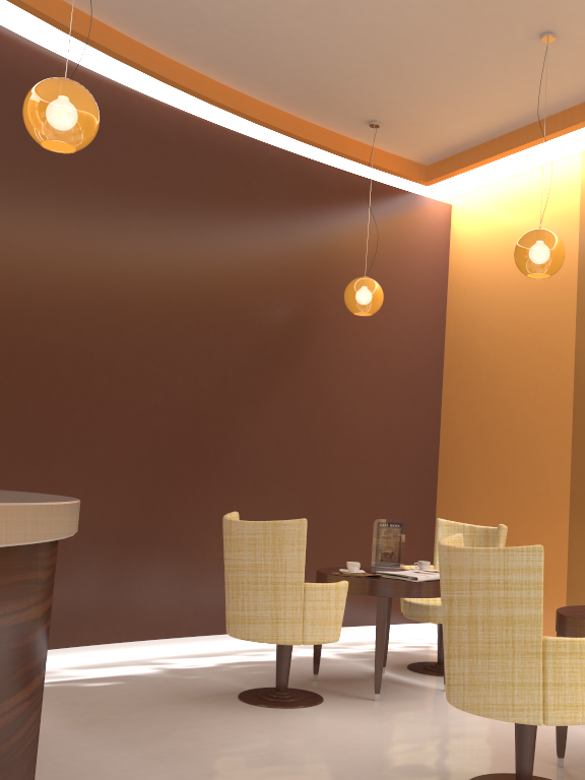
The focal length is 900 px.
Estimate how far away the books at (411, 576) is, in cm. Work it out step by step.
Endpoints: (376, 574), (439, 574)
True span ≈ 38.0 cm
Apparent span = 439 − 376 = 63 px
Distance = focal length × true span ÷ apparent span = 900 × 38.0 ÷ 63 = 542.9 cm
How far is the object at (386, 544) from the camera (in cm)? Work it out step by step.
Endpoints: (385, 519), (381, 567)
True span ≈ 30.8 cm
Apparent span = √((385 − 381)² + (567 − 519)²) = 48 px
Distance = focal length × true span ÷ apparent span = 900 × 30.8 ÷ 48 = 577.5 cm
